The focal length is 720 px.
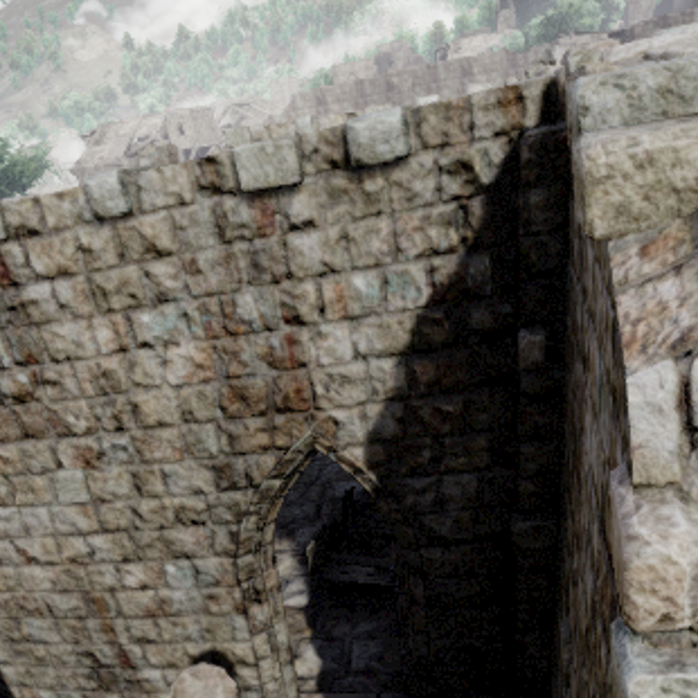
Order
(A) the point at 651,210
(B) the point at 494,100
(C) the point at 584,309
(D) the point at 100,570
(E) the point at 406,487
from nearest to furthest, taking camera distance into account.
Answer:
(A) the point at 651,210 < (C) the point at 584,309 < (B) the point at 494,100 < (E) the point at 406,487 < (D) the point at 100,570

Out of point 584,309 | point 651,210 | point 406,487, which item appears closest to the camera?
point 651,210

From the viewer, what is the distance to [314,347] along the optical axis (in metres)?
7.02

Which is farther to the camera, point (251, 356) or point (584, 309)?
point (251, 356)

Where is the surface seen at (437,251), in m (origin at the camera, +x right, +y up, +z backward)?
(0.75, 0.78, -6.60)

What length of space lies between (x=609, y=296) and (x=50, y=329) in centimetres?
594

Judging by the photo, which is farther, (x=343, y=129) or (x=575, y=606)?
(x=343, y=129)

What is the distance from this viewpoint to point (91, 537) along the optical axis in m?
8.14

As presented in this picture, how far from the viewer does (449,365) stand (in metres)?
6.85

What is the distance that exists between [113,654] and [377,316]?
224 inches

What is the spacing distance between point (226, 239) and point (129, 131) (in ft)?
219

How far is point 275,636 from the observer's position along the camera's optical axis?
8.36 metres

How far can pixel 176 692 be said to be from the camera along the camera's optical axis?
4987mm

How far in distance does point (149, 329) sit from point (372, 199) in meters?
2.51

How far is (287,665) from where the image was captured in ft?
28.1

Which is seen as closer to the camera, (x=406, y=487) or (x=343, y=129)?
(x=343, y=129)

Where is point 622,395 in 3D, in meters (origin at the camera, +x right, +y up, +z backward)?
(1.02, -0.19, -2.78)

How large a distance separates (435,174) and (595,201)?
11.4 ft

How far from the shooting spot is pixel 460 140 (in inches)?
251

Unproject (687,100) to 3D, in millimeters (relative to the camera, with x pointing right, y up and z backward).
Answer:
(1466, 1034, -3531)

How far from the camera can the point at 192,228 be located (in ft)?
22.6

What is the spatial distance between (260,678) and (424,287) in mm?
5274

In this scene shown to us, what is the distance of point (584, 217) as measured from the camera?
3.18m
